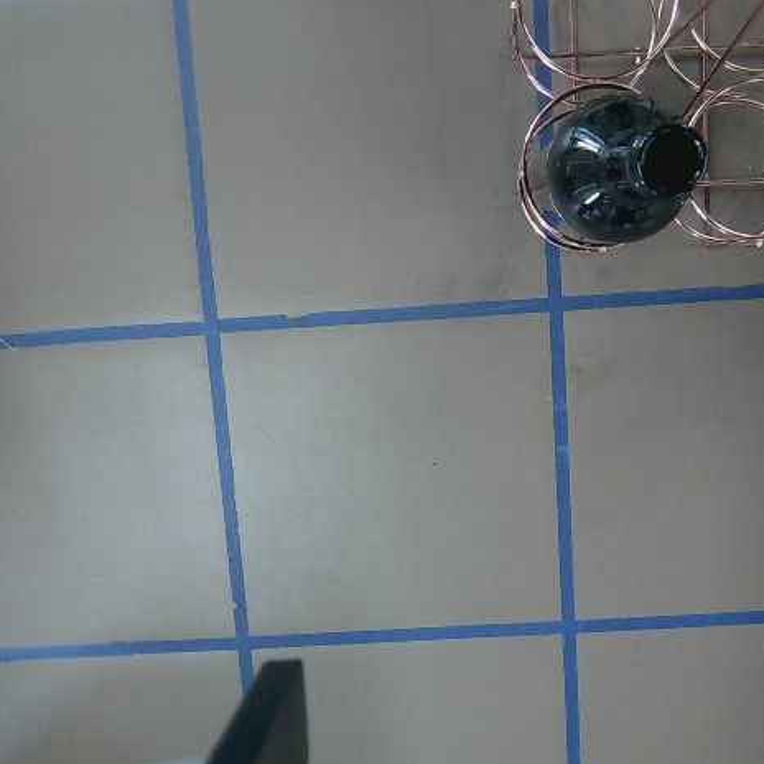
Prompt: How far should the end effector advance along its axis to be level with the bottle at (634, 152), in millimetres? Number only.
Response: 138

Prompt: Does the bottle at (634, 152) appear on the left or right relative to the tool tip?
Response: right

